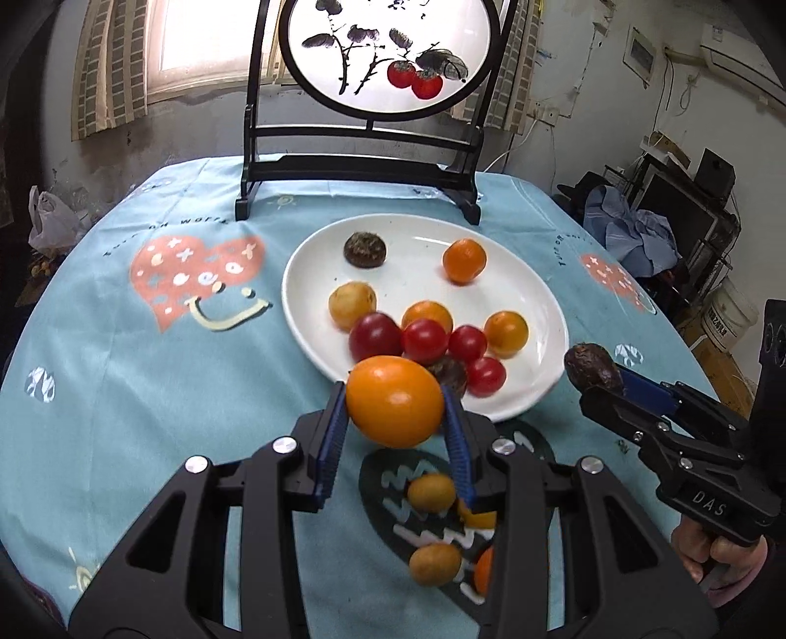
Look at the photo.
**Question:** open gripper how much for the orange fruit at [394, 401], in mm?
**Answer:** It measures about 35 mm.

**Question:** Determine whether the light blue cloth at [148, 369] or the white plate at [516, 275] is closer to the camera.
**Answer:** The light blue cloth.

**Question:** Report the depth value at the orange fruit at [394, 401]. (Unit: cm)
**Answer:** Approximately 10.0 cm.

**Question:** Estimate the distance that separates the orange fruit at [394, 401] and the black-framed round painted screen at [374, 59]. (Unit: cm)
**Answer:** I get 42.8 cm.

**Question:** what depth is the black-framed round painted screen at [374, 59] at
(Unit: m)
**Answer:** Close to 0.306 m.

